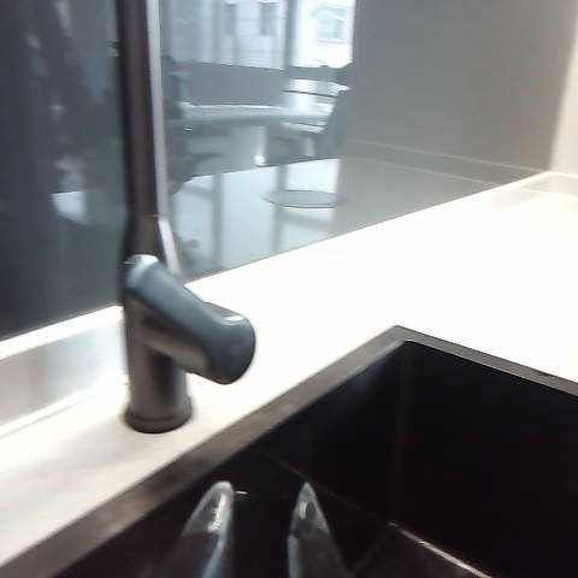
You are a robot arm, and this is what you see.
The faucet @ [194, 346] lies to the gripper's left.
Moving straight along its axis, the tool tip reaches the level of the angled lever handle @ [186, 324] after 6.9 in.
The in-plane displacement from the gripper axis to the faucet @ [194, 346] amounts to 2.4 in left and 3.8 in down.
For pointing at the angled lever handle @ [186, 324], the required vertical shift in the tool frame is down.
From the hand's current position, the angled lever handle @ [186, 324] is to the left.
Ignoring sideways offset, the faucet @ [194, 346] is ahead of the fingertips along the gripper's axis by 7.4 in.
